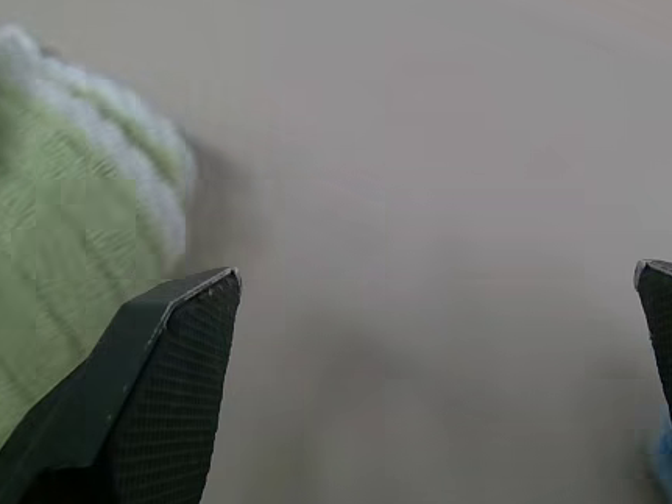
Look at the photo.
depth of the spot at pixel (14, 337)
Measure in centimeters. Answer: I'd say 11.2 cm.
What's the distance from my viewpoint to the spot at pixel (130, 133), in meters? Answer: 0.144 m from the camera.
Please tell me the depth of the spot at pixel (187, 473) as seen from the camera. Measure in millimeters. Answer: Looks like 78 mm.
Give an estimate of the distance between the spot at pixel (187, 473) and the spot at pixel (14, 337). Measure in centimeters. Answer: Straight line: 5.2 cm.
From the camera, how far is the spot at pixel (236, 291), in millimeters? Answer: The spot at pixel (236, 291) sits about 103 mm away.
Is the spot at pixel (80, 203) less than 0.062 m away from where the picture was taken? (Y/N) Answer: N.
